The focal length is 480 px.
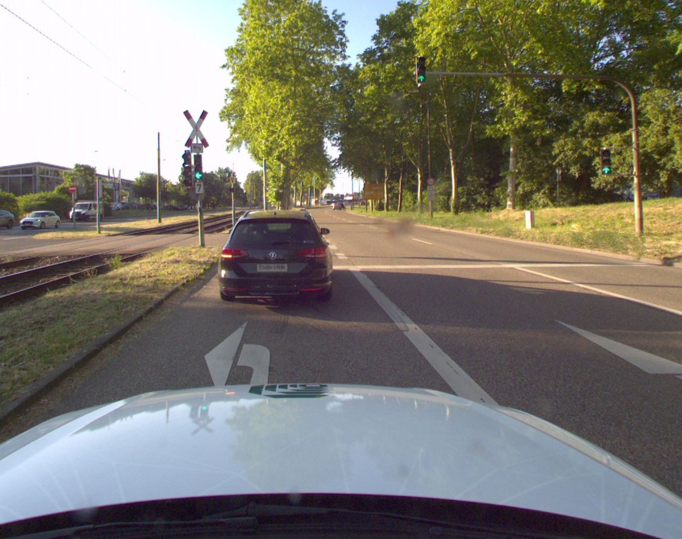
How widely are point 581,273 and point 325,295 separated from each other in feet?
21.0

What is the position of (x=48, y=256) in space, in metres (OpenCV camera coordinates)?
(-9.50, -0.37, 14.53)

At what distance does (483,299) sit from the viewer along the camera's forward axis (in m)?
8.07

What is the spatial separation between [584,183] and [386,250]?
29661mm

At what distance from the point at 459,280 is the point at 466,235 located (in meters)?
15.2

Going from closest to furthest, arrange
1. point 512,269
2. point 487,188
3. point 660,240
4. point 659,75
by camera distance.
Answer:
point 512,269 → point 660,240 → point 659,75 → point 487,188

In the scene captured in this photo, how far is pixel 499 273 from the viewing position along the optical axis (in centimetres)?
1092

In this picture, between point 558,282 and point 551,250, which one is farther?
point 551,250

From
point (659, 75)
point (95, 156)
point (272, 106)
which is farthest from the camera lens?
point (95, 156)

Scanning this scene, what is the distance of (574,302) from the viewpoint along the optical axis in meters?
7.88

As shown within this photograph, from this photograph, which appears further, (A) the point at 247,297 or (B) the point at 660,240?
(B) the point at 660,240

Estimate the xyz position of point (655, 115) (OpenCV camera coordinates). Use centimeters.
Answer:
(1682, -843, 2752)

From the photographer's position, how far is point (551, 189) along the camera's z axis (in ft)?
147

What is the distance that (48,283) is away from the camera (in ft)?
29.8

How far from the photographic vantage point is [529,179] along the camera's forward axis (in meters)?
37.3

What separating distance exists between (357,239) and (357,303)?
540 inches

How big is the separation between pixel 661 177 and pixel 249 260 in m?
27.8

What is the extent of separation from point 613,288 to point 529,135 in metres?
30.6

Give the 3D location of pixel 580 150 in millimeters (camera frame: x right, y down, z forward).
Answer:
(13470, -6853, 28739)

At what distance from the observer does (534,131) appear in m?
32.5

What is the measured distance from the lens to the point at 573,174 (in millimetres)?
35188

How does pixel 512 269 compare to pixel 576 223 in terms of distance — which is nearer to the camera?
pixel 512 269

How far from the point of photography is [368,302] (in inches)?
305
